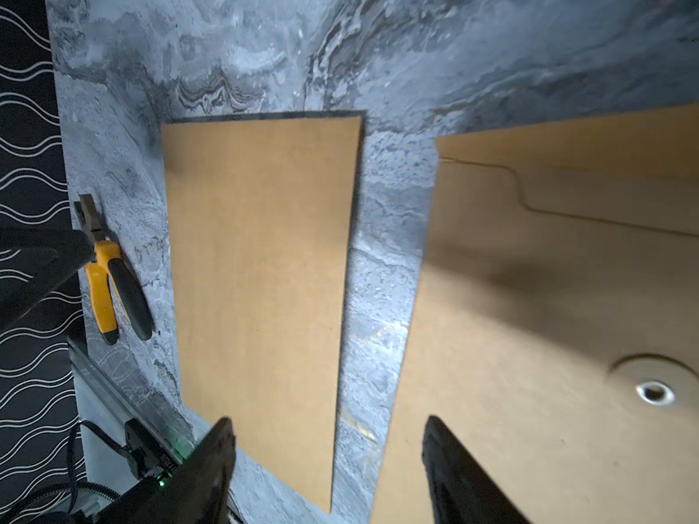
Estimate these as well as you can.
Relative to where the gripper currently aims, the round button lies 0.11 m right and 0.01 m up.
